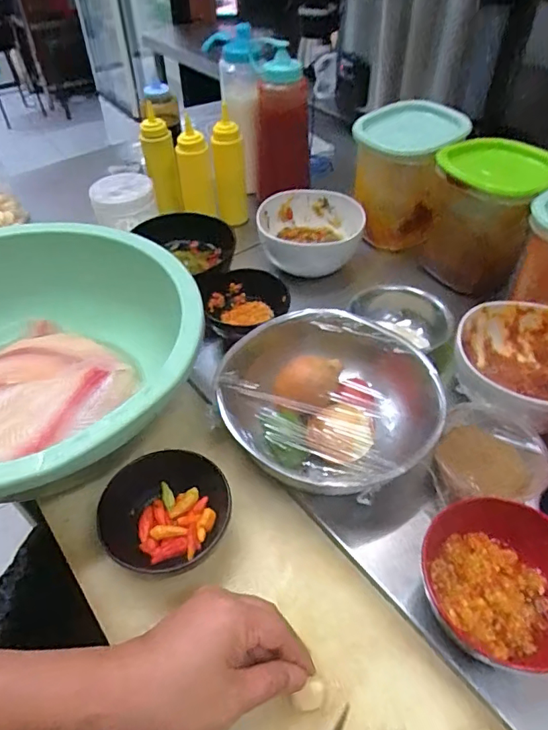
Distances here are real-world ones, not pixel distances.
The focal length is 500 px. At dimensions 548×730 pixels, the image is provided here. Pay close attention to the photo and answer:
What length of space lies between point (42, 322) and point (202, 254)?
23.2 centimetres

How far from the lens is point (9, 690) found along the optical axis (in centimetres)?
28.4

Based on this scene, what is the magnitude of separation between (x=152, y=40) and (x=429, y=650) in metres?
2.021

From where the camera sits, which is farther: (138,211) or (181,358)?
(138,211)

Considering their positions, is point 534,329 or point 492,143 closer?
point 534,329

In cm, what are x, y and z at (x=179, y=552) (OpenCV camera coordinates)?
(-8.2, 16.2, 43.1)

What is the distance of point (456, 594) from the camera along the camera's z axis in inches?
15.41

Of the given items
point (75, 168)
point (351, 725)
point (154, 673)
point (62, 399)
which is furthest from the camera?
point (75, 168)

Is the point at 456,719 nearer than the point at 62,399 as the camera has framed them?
Yes

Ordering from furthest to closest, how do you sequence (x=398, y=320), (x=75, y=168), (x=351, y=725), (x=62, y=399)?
(x=75, y=168), (x=398, y=320), (x=62, y=399), (x=351, y=725)

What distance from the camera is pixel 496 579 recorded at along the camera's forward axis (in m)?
0.388

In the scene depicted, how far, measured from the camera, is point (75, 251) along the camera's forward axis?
1.911 ft

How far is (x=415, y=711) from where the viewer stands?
1.202 feet

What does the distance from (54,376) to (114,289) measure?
129 millimetres

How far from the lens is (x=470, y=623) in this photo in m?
0.376

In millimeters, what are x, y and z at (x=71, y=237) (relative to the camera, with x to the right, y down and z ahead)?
(-233, -147, 573)

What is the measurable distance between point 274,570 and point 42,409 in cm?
28.9

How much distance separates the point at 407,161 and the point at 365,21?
1.581 feet

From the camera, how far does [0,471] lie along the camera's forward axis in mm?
360

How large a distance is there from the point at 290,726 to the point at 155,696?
0.123 meters

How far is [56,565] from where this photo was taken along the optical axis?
2.614 feet

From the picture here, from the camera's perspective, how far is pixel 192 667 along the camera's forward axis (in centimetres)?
30.8

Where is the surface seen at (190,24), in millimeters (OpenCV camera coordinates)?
(-294, -1196, 1750)
